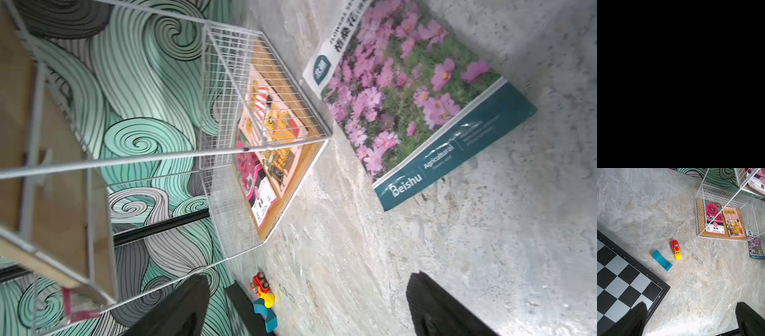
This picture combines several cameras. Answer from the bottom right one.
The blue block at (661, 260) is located 26.9 centimetres from the end effector's fingertips.
